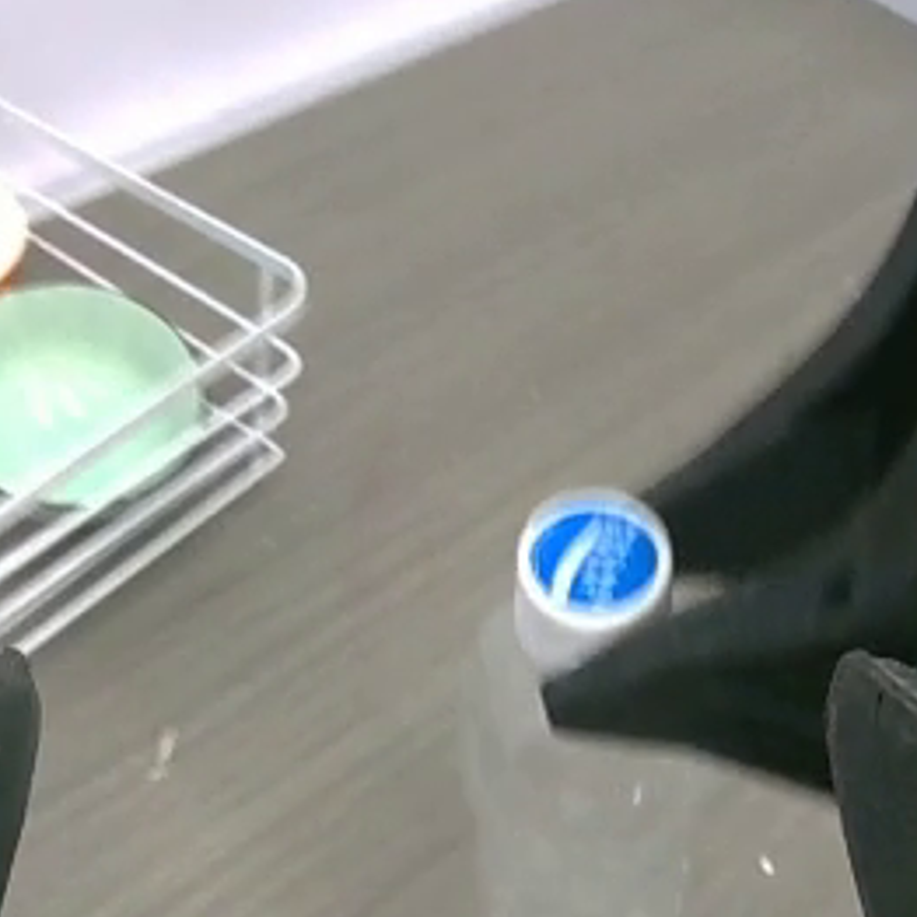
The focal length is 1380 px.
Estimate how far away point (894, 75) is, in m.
0.858
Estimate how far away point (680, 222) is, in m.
0.760
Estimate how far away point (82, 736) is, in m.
0.551
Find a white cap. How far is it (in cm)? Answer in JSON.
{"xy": [593, 568], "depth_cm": 25.8}
